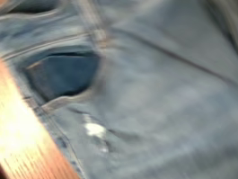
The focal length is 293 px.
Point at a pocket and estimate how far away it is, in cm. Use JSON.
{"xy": [61, 73], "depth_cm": 28.5}
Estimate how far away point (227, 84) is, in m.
0.279
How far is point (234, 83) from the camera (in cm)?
27.9
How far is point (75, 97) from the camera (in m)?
0.291
